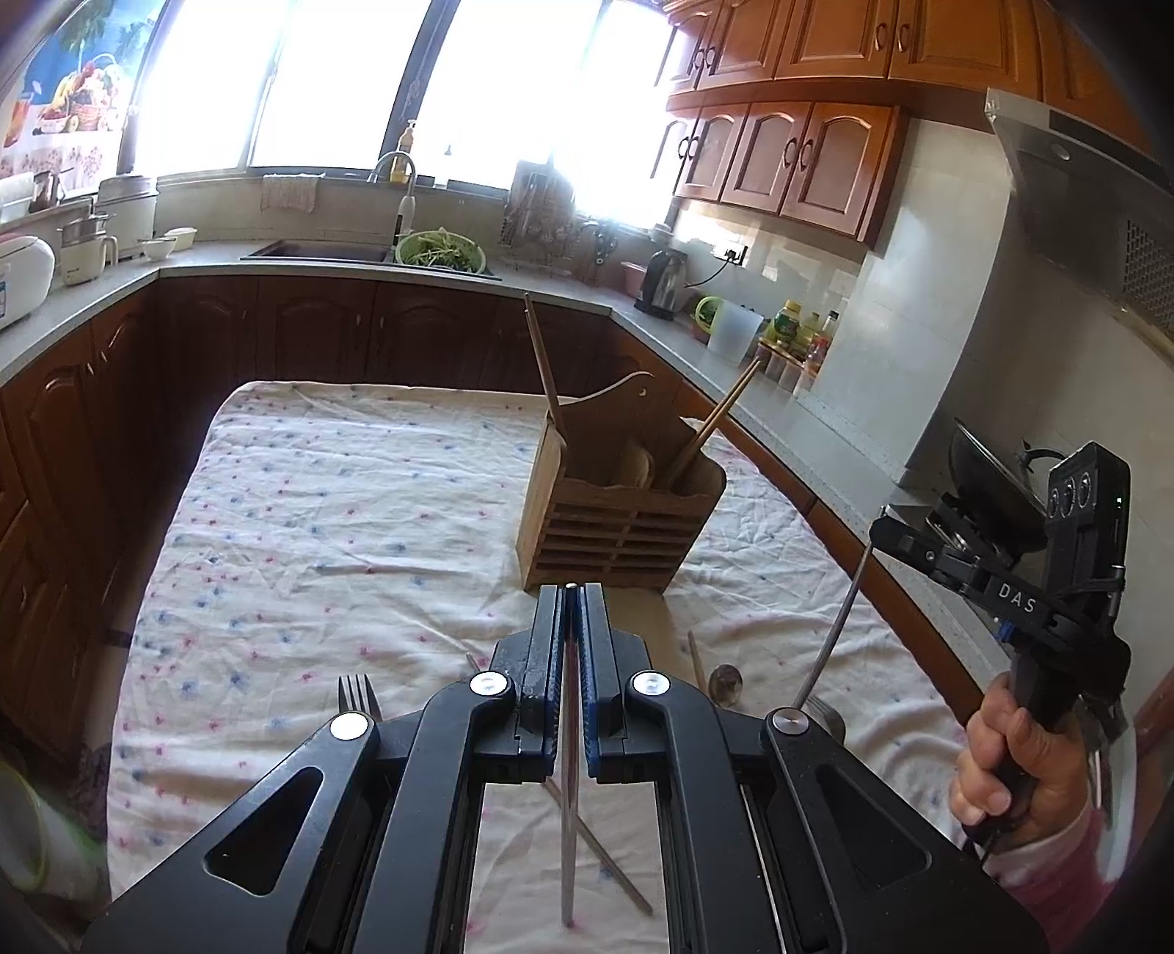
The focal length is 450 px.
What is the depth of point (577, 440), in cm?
37.4
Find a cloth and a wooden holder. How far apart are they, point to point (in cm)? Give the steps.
Cloth: at (344, 528), depth ≈ 37.4 cm
Wooden holder: at (585, 531), depth ≈ 35.7 cm
Gap across the image ≈ 21.5 cm
Depth gap = 37.4 − 35.7 = 1.7 cm
Distance = √(gap across the image² + depth gap²) = √(21.5² + 1.7²) = 21.6 cm
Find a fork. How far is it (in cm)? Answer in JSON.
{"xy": [352, 700], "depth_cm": 24.2}
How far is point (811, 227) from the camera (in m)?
0.962
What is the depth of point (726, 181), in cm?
119.3
